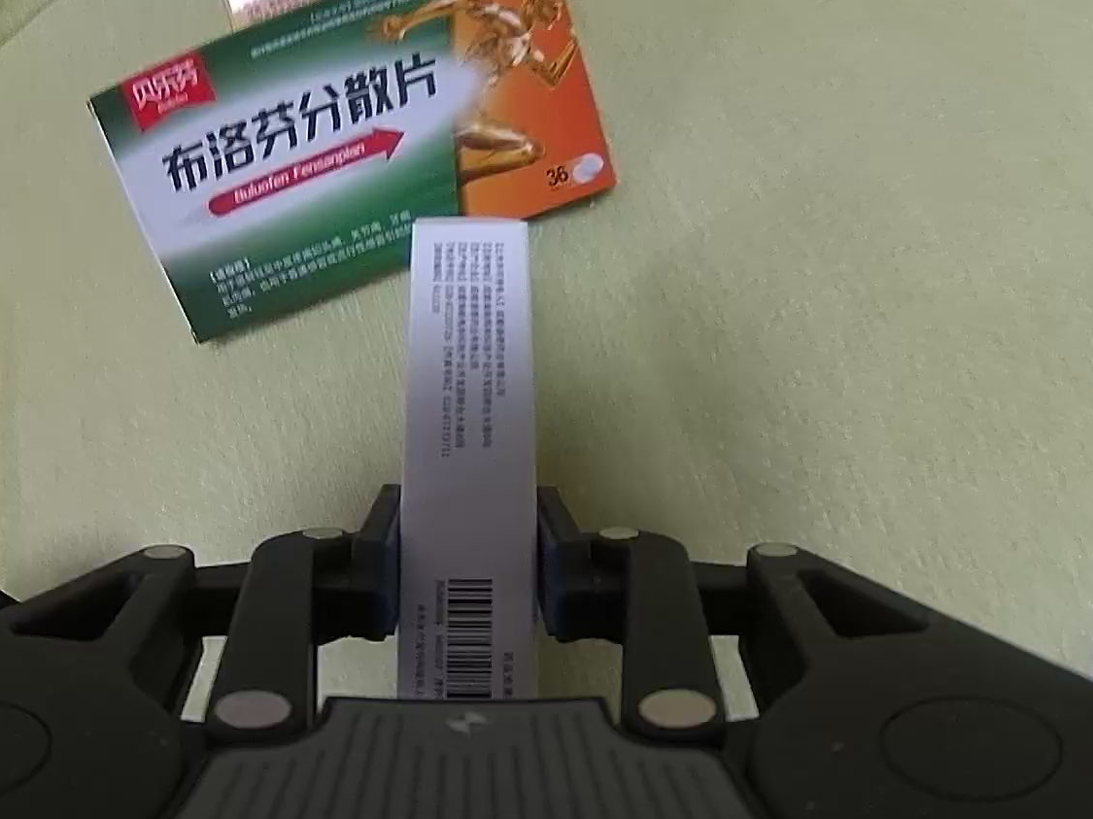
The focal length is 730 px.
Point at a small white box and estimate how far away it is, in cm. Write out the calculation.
Pixel: (467, 494)
Edge pixels: (404, 458), (535, 459)
Apparent span = sqrt((535 - 404)^2 + (459 - 458)^2) = 131 px
Physical span: about 2.0 cm
Distance from the camera = focal length * physical span / apparent span = 730 * 2.0 / 131 = 11.1 cm
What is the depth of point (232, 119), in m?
0.196
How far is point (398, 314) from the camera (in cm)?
22.7
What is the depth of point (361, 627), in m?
0.096
